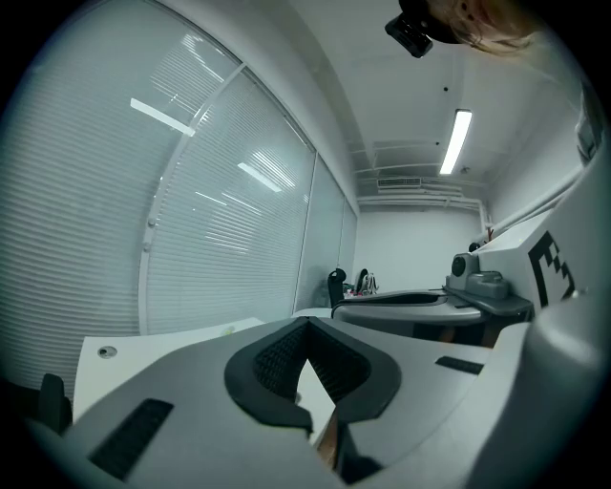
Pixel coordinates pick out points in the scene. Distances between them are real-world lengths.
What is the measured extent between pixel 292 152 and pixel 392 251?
9.423 feet

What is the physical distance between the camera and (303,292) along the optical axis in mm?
1404

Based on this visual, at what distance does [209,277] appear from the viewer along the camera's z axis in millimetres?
655

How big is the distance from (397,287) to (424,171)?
8.594ft

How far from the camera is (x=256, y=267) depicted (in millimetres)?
916

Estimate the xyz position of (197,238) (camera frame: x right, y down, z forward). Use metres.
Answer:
(-0.518, -0.037, 0.594)

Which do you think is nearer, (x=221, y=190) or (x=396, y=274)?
(x=221, y=190)

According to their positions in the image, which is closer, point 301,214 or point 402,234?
point 301,214

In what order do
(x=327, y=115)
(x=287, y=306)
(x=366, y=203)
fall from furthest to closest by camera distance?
(x=366, y=203)
(x=327, y=115)
(x=287, y=306)

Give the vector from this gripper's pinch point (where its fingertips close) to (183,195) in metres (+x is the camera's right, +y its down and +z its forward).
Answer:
(-0.559, -0.284, 0.407)

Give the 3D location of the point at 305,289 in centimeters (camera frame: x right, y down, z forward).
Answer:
(-0.5, 45.1, 144.2)

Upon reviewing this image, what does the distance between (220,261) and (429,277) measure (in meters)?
3.577

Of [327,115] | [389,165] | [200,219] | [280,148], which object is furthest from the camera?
[389,165]

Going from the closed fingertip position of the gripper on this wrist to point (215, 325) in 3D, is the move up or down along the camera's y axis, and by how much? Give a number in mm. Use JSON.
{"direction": "down", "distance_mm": 390}

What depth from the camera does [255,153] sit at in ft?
2.703

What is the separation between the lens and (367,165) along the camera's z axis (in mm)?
2777

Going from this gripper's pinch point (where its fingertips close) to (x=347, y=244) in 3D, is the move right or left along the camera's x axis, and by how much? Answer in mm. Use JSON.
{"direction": "right", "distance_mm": 800}

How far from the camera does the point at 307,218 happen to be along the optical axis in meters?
1.392

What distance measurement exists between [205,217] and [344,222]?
2.146 metres

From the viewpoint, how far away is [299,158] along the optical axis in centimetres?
122.2

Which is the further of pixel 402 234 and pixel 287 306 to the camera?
pixel 402 234

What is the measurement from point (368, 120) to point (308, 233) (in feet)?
6.970

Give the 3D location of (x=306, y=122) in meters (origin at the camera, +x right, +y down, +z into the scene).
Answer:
(0.015, -1.306, 1.246)

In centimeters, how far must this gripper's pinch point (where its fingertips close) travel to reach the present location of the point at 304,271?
130.6

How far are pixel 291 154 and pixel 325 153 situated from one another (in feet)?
2.391

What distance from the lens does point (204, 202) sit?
0.609 metres

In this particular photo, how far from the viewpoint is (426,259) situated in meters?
2.555
